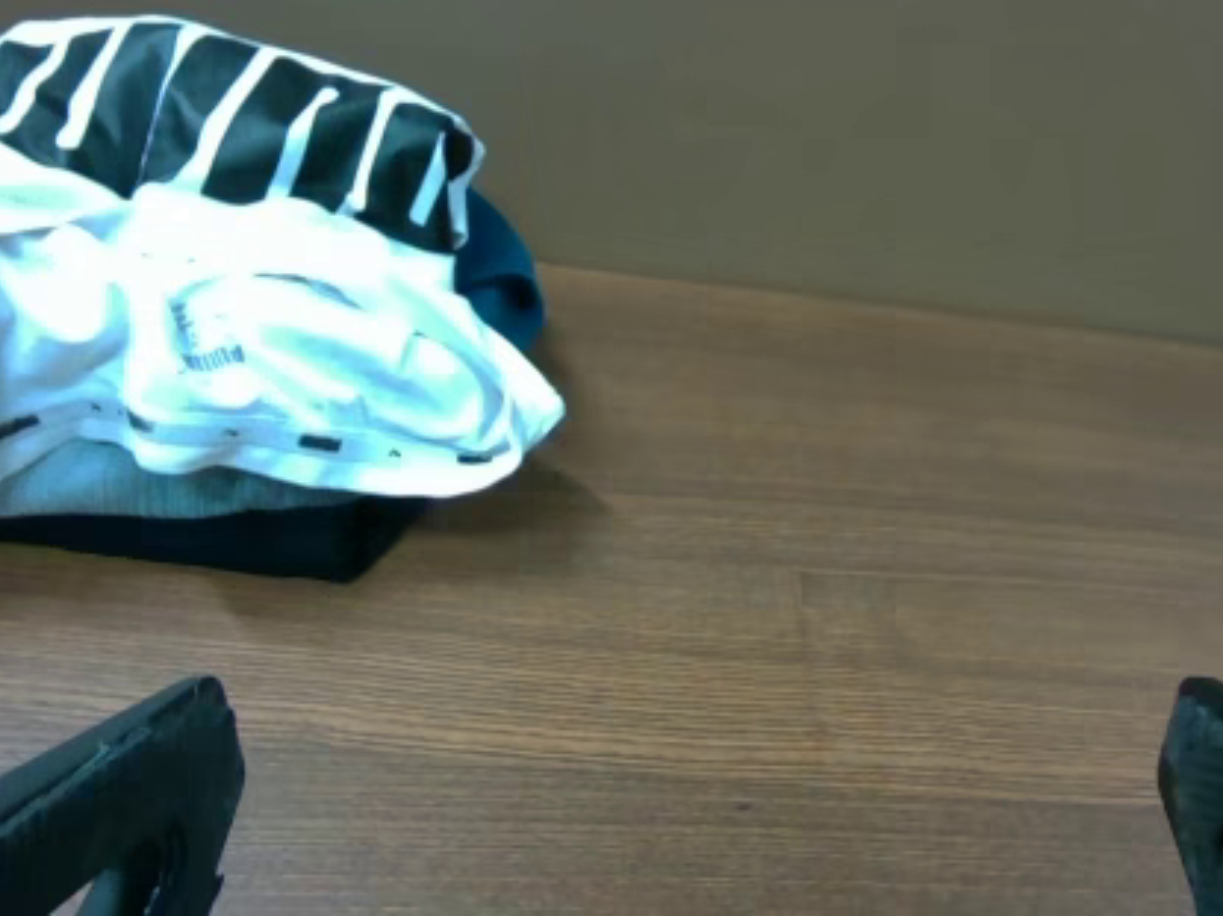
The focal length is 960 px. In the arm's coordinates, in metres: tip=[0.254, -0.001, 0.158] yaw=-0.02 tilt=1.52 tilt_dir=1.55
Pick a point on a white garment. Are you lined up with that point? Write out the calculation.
White garment: pixel (16, 310)
Where the gripper would land if lowered straight down: below the image
Offset right in the image ≈ -0.200 m
Offset up in the image ≈ 0.191 m
Image right, in the arm's axes = (cos(yaw), sin(yaw)) = (cos(-0.02), sin(-0.02)) = (1.000, -0.020)
Image up, in the arm's axes = (-sin(yaw), cos(yaw)) = (0.020, 1.000)
Move = offset right * image right + offset up * image up = -0.200 * (1.000, -0.020) + 0.191 * (0.020, 1.000) = (-0.196, 0.195) m
New position = tip + move = (0.254, -0.001) + (-0.196, 0.195) = (0.058, 0.194) m
Length of the move = sqrt((-0.196)^2 + 0.195^2) = 0.276 m
Lined up (within 0.02 m)? 0.276 >= 0.02, so no
